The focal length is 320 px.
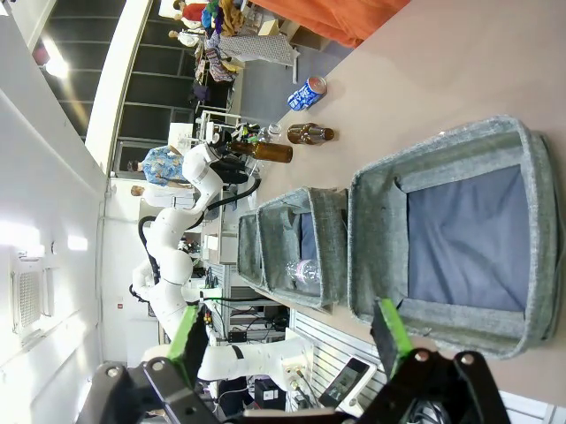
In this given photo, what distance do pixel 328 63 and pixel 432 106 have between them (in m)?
2.454

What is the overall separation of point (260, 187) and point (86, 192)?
173.44 inches

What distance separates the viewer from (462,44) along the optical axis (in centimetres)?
34.9

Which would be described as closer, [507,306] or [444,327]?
[507,306]

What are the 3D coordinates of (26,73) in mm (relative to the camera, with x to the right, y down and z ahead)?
(-2343, -1310, 1994)

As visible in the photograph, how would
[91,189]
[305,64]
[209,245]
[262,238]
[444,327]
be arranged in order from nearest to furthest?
1. [444,327]
2. [262,238]
3. [209,245]
4. [305,64]
5. [91,189]

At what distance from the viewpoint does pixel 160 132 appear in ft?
18.463

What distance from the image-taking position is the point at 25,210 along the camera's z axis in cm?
235.1

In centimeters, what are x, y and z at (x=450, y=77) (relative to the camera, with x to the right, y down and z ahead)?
(23.8, -19.9, 37.7)

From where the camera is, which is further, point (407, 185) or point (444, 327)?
point (407, 185)

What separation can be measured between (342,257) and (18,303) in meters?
2.992

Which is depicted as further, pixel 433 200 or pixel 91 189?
pixel 91 189

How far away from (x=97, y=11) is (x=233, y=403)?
6.315 metres

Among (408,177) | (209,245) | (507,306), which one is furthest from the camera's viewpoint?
(209,245)

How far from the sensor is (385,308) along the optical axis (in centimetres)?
12.5

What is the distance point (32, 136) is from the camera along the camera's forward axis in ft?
7.847

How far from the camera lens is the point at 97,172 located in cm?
500.4

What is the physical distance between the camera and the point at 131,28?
4709 mm

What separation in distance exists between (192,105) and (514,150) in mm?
6194

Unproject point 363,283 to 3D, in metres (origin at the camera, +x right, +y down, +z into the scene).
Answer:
(0.122, 0.101, 0.460)

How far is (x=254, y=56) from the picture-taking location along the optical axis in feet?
8.777

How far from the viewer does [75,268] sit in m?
3.830

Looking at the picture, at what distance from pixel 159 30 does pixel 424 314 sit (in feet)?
22.429
